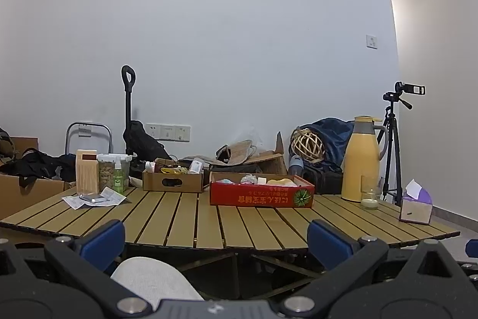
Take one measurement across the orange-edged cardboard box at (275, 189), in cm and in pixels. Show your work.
Actual size ≈ 32.7 cm
Edges: (209, 188), (314, 191)
Size in the image = √((314 − 209)² + (191 − 188)²) = 105 px
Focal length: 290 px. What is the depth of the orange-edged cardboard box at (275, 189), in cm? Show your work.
Depth = focal length × actual size / size in the image = 290 × 32.7 / 105 = 90.3 cm
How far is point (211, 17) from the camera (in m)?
1.584
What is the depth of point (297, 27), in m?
1.608
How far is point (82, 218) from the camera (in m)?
0.642
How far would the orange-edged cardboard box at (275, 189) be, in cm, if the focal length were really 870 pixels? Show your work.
Depth = focal length × actual size / size in the image = 870 × 32.7 / 105 = 270.9 cm
